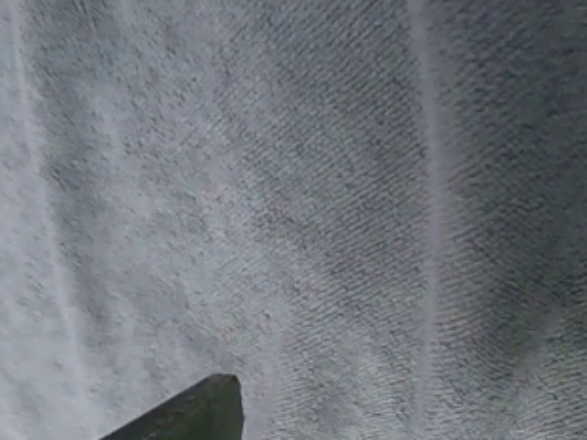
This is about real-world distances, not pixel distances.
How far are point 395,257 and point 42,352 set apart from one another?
0.526ft

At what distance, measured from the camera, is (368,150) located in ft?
0.51

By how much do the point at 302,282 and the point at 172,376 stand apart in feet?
0.24

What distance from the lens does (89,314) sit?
0.811 ft

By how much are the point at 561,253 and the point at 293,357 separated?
0.268 ft

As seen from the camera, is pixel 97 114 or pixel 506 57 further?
pixel 97 114

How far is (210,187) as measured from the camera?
7.41 inches

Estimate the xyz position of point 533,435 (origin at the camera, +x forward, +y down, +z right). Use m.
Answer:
(0.161, 0.044, 0.049)

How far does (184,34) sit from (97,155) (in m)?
0.05

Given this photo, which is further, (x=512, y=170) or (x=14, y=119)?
(x=14, y=119)

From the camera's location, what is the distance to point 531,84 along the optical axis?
0.12 meters

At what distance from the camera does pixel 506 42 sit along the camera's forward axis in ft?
0.41

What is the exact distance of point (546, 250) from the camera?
0.14 meters

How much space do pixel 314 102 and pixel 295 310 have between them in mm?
54

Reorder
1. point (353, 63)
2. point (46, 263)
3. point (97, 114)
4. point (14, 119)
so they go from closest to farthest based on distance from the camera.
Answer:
1. point (353, 63)
2. point (97, 114)
3. point (14, 119)
4. point (46, 263)

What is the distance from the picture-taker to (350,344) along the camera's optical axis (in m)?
0.18

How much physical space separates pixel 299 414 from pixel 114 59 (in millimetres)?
94

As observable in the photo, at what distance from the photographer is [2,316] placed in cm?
28.8

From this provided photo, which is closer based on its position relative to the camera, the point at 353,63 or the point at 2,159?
the point at 353,63

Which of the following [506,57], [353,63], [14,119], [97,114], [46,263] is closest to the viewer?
[506,57]

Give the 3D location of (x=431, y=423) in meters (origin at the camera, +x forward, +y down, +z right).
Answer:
(0.176, 0.045, 0.030)

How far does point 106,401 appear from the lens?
268mm

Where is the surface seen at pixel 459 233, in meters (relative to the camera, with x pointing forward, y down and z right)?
(0.146, 0.002, 0.030)
